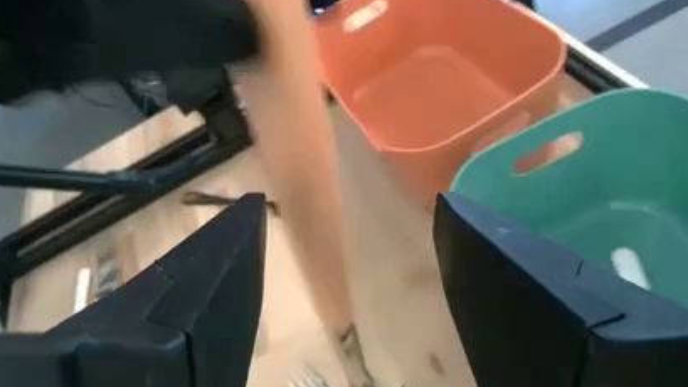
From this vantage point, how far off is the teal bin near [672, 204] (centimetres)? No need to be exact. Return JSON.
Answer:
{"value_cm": 44}
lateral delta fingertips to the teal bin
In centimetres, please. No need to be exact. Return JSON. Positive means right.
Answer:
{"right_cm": 28}
